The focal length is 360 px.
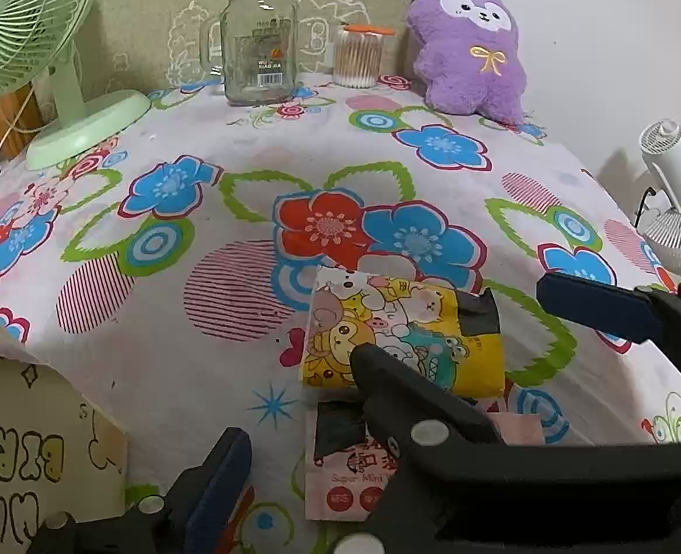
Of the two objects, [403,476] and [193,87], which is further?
[193,87]

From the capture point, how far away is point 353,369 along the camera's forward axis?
0.10 meters

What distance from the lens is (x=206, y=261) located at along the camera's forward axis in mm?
177

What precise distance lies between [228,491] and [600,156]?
77.2 centimetres

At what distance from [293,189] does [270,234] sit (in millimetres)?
46

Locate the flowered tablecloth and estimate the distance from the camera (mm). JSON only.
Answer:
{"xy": [215, 374], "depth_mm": 134}

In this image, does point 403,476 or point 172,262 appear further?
point 172,262

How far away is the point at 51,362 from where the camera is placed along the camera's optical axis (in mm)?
132

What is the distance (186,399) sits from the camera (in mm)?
126

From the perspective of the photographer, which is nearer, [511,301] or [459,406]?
[459,406]

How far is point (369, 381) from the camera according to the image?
0.09m

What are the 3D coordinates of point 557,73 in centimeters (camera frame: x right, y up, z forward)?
(33.3, 34.6, 43.4)

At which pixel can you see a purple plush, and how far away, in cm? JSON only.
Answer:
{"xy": [472, 52], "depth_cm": 31.3}

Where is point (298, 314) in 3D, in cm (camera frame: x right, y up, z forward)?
(-1.9, -1.6, 15.6)

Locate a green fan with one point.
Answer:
(4,17)

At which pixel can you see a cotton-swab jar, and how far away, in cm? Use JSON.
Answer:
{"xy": [357, 56], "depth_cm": 36.1}

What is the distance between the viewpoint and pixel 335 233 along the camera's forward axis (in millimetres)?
194

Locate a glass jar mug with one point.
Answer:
[259,59]

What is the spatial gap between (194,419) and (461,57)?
39.3 centimetres

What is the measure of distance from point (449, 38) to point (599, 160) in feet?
1.49

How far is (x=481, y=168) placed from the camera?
0.27m

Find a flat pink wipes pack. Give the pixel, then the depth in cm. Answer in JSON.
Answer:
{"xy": [343, 485], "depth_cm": 10.2}

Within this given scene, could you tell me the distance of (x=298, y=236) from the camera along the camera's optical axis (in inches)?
7.53
